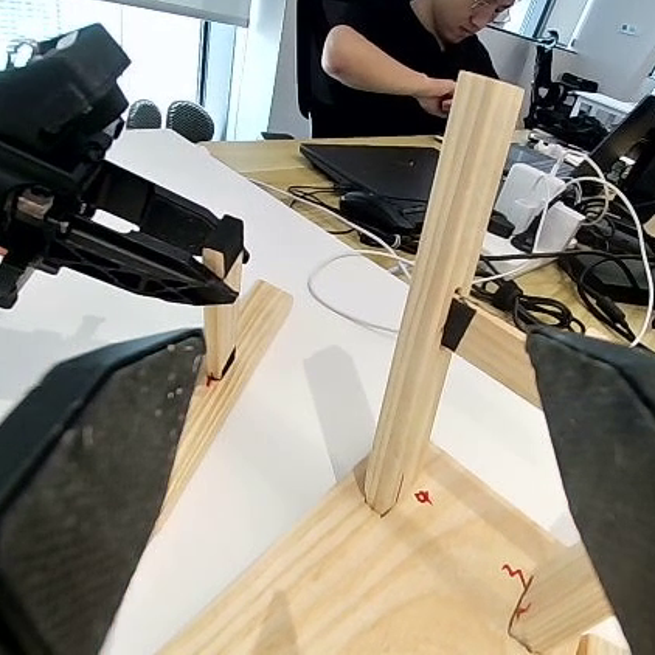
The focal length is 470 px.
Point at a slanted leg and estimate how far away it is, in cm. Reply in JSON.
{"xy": [435, 283], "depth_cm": 21.3}
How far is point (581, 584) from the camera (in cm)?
19.8
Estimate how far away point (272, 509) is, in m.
0.262
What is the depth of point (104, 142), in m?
0.200
